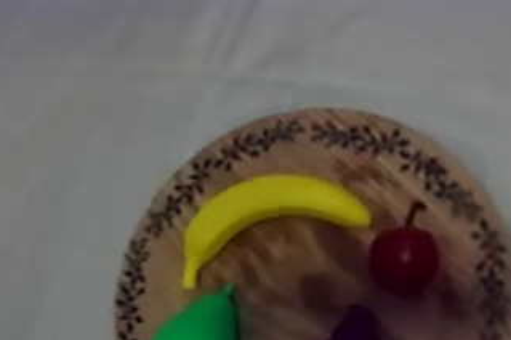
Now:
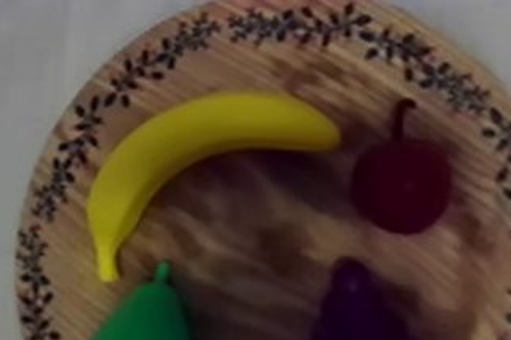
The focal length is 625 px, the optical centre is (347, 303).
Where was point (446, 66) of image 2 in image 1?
[454, 184]
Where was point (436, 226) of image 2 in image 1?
[425, 295]
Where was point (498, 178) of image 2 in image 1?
[477, 268]
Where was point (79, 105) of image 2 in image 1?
[196, 162]
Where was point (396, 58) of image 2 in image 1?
[421, 173]
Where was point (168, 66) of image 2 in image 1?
[264, 149]
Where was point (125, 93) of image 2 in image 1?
[229, 161]
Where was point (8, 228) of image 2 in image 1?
[123, 234]
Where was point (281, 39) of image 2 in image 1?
[344, 146]
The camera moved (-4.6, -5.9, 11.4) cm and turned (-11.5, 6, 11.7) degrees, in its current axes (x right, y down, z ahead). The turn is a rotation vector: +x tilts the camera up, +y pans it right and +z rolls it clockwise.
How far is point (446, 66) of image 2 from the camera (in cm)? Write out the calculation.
Same point in image 1: (454, 184)
Lens distortion: too large to triangulate
Depth by eye: about 29.7 cm
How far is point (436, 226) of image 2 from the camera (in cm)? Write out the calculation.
Same point in image 1: (425, 295)
Lens distortion: small
Corrected for the turn = (425, 295) rotated by (11.5, -6, -11.7) degrees = (344, 159)
Disparity in x = 344 - 436 = -92 px
Pixels from centre = 344 - 347 = -3 px
Depth = (focal length * move right - pixels from centre * move ahead) / disparity = (625 * (-4.6) - (-3) * 11.4) / (-92) = (-2875 - (-34.2)) / (-92) = -2840.8 / (-92) = 30.9 cm
